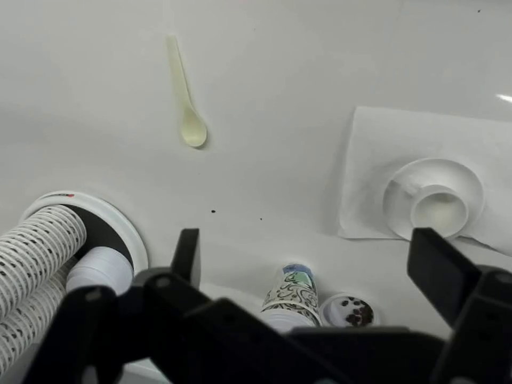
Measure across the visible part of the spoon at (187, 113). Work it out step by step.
True size ≈ 12.7 cm
Edges: (168, 56), (199, 148)
Size in the image = √((199 − 168)² + (148 − 56)²) = 97 px
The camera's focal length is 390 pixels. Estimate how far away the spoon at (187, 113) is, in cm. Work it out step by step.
Depth = focal length × true size / size in the image = 390 × 12.7 / 97 = 51.1 cm
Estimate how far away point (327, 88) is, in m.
0.482
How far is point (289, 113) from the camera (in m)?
0.505
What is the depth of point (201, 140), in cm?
54.5
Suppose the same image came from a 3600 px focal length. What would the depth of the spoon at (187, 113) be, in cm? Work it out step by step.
Depth = focal length × true size / size in the image = 3600 × 12.7 / 97 = 471.3 cm
